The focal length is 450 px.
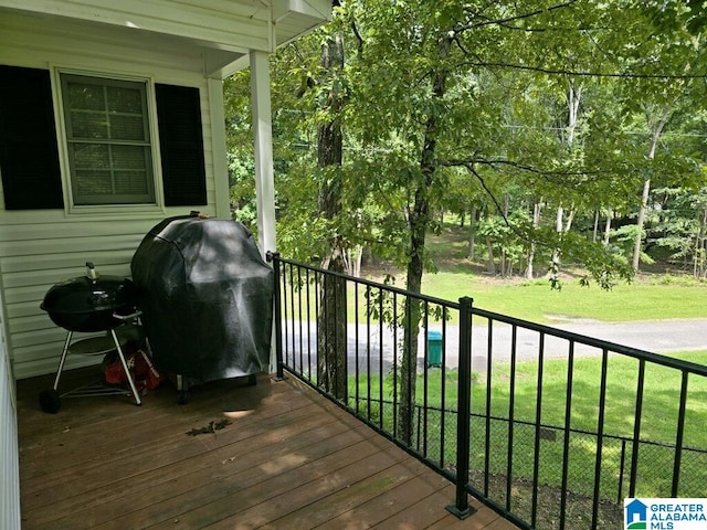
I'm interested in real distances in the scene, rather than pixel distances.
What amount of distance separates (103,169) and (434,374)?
8.18m

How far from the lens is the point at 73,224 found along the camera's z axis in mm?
3557

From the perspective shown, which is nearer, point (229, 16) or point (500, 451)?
point (229, 16)

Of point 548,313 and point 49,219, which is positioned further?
point 548,313

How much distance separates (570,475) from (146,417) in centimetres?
608

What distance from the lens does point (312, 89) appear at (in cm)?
523

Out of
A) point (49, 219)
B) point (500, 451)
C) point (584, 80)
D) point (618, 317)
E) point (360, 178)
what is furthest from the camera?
point (618, 317)

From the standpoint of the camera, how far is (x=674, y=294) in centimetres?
1766

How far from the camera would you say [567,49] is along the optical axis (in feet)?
17.7

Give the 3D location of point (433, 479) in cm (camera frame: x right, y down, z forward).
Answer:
(39, 105, 218)

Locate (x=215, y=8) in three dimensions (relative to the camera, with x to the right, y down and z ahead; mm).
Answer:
(-941, -1757, 3049)

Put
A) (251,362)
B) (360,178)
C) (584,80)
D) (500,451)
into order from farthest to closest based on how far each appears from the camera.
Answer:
(500,451) > (584,80) > (360,178) > (251,362)

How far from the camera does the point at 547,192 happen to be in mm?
5602

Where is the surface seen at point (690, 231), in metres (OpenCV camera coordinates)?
(15.50, -1.55, 20.47)

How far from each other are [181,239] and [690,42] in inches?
214

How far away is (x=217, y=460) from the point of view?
235 centimetres

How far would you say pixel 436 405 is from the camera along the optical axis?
8.43 meters

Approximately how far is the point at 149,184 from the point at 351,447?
2852mm

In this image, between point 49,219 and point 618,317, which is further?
point 618,317

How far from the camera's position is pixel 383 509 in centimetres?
197

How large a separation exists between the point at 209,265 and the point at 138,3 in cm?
169

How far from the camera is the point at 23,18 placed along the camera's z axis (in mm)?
3195

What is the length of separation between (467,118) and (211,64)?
259 centimetres
